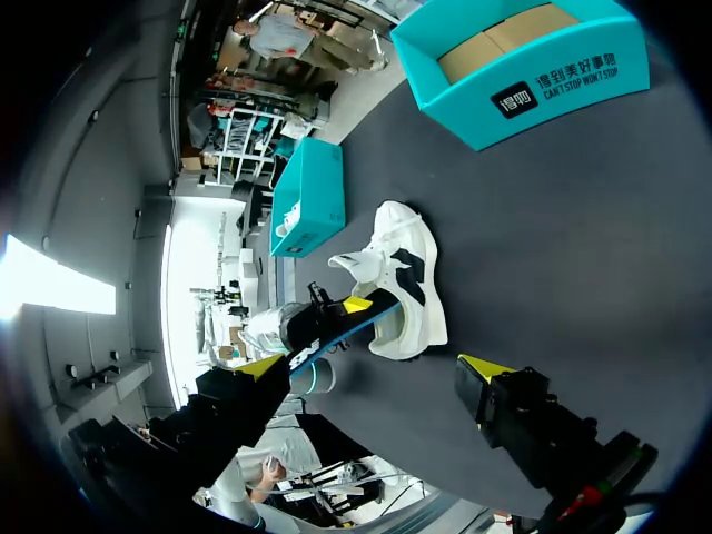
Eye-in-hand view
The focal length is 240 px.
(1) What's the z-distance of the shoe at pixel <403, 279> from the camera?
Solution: The depth is 36 cm.
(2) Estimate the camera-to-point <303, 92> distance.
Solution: I'd estimate 268 cm.
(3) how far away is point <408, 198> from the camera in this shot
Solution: I'd say 45 cm.
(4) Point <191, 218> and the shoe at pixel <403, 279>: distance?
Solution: approx 522 cm
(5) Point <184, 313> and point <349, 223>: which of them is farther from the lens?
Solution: Point <184, 313>.
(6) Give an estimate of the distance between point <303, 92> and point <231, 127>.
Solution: About 121 cm.
